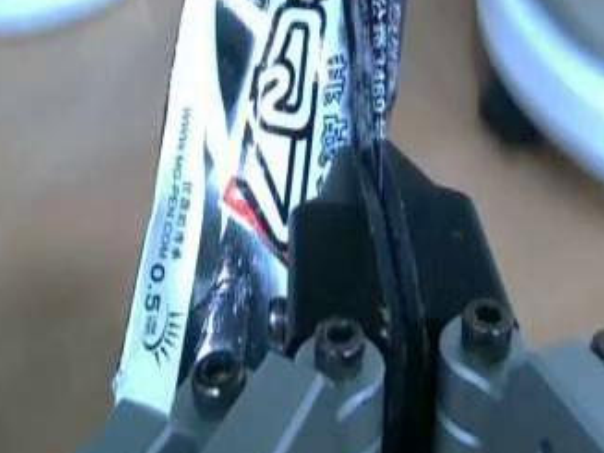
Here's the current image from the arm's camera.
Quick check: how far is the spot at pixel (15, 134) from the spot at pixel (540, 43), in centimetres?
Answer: 53.1 centimetres
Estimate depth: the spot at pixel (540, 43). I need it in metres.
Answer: 0.441 metres
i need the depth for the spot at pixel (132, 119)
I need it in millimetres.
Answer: 633 millimetres
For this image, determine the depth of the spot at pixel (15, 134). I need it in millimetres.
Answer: 640 millimetres
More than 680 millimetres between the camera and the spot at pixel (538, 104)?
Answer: no
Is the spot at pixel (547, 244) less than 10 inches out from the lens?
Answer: no
